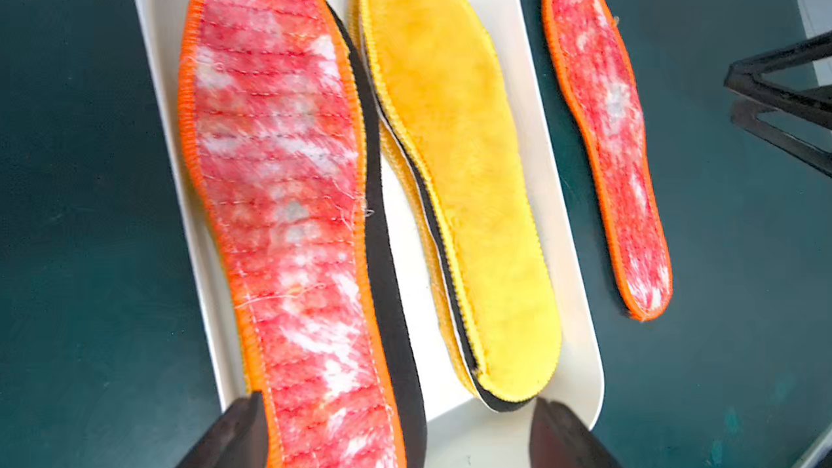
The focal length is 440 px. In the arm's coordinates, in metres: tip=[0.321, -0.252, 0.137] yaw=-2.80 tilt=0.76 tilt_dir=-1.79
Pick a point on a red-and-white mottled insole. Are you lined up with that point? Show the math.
Red-and-white mottled insole: pixel (283, 178)
Where the gripper would land if lowered straight down: (304, 352)
Gap right in the image ≈ -0.010 m
Gap up in the image ≈ 0.064 m
Image right, in the arm's axes = (cos(yaw), sin(yaw)) = (cos(-2.80), sin(-2.80)) = (-0.942, -0.335)
Image up, in the arm's axes = (-sin(yaw), cos(yaw)) = (0.335, -0.942)
Move = gap right * image right + gap up * image up = -0.010 * (-0.942, -0.335) + 0.064 * (0.335, -0.942) = (0.031, -0.057) m
Goal = tip + move = (0.321, -0.252) + (0.031, -0.057) = (0.352, -0.309) m
Length of the move = sqrt(0.031^2 + (-0.057)^2) = 0.065 m
Lined up (within 0.02 m)? 0.065 >= 0.02, so no
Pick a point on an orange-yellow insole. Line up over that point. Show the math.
Orange-yellow insole: pixel (453, 151)
Where the gripper would land if lowered straight down: (304, 352)
Gap right in the image ≈ 0.074 m
Gap up in the image ≈ 0.083 m
Image right, in the arm's axes = (cos(yaw), sin(yaw)) = (cos(-2.80), sin(-2.80)) = (-0.942, -0.335)
Image up, in the arm's axes = (-sin(yaw), cos(yaw)) = (0.335, -0.942)
Move = gap right * image right + gap up * image up = 0.074 * (-0.942, -0.335) + 0.083 * (0.335, -0.942) = (-0.042, -0.103) m
Goal = tip + move = (0.321, -0.252) + (-0.042, -0.103) = (0.279, -0.355) m
Length of the move = sqrt((-0.042)^2 + (-0.103)^2) = 0.111 m
Already lined up (within 0.02 m)? 0.111 >= 0.02, so no
